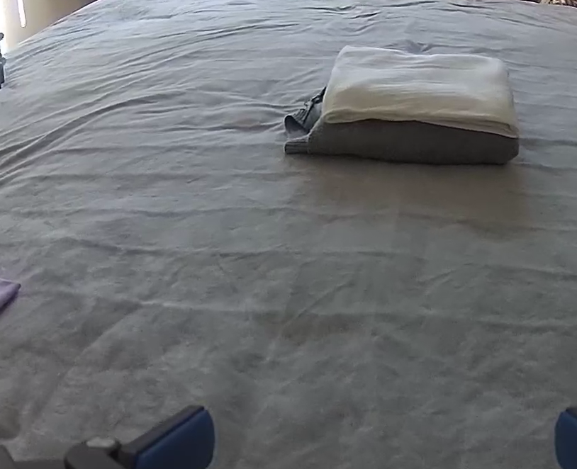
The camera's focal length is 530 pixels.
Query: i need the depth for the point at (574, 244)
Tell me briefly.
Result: The point at (574, 244) sits 36.6 cm from the camera.
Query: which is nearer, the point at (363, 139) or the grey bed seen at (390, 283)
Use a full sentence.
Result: Comparing the point at (363, 139) and the grey bed seen at (390, 283), the smaller distance from the camera belongs to the grey bed seen at (390, 283).
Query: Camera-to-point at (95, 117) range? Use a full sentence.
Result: The distance from the camera to the point at (95, 117) is 66.4 cm.
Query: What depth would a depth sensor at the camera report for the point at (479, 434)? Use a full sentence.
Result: The distance from the camera to the point at (479, 434) is 23.7 cm.
